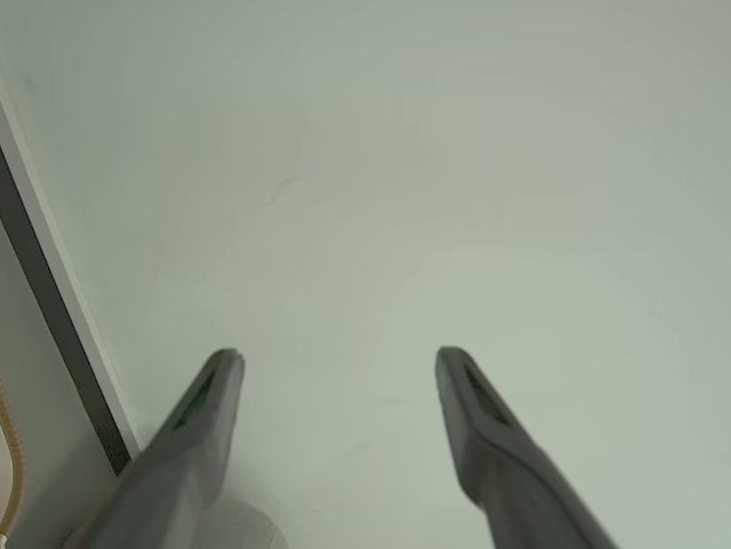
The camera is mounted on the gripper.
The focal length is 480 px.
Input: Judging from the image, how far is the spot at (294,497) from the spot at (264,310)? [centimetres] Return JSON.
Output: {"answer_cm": 38.0}
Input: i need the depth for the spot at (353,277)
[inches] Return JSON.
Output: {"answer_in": 23.9}
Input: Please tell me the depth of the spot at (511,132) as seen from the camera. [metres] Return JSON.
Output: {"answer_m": 0.525}
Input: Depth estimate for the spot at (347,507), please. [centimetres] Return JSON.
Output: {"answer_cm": 80.2}
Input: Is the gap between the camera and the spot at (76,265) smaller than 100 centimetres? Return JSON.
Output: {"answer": true}
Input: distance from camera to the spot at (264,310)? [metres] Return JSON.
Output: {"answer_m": 0.632}
